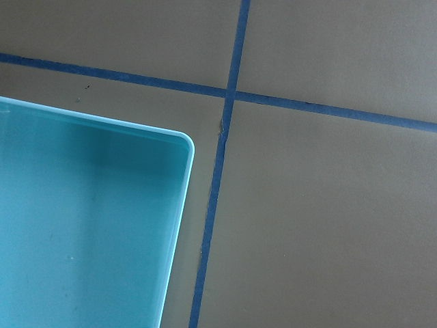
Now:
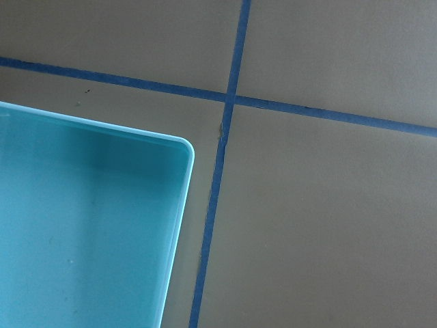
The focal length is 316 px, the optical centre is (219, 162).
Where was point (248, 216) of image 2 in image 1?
[248, 212]
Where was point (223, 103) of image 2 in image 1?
[223, 99]
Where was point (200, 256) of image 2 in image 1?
[200, 252]
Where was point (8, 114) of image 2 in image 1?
[8, 110]
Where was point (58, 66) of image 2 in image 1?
[58, 62]
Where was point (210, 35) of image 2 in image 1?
[210, 30]
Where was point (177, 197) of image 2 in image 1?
[178, 193]
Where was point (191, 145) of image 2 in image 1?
[191, 139]
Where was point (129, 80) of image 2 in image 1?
[129, 76]
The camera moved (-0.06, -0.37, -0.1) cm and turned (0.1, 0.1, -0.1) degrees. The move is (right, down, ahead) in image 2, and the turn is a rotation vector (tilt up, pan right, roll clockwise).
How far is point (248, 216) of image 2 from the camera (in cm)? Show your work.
Same point in image 1: (248, 212)
Lens distortion: small
Without the rotation = (248, 212) rotated by (-0.1, -0.1, 0.1) degrees = (247, 213)
Shift in y = 213 - 216 = -3 px, too small to triangulate
Depth by eye: about 36.6 cm
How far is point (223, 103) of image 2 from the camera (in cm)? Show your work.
Same point in image 1: (223, 99)
Lens distortion: small
Without the rotation = (223, 99) rotated by (-0.1, -0.1, 0.1) degrees = (223, 100)
Shift in y = 100 - 103 = -3 px, too small to triangulate
Depth by eye: about 36.0 cm
